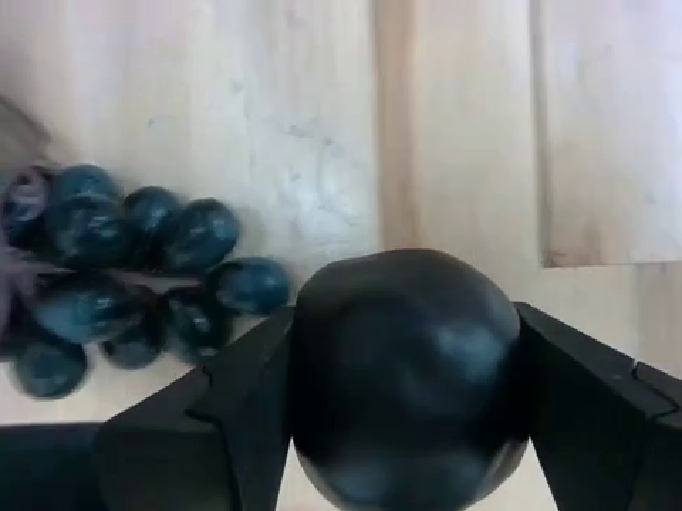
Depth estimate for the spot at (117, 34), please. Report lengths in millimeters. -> 134
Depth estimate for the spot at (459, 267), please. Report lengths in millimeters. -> 95
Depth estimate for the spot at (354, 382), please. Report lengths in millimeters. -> 82
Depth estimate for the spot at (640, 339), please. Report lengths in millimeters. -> 122
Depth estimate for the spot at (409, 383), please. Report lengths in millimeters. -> 80
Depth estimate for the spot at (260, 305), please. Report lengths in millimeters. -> 120
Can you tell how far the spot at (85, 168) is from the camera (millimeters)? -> 124
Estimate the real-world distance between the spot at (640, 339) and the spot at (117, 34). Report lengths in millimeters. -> 170
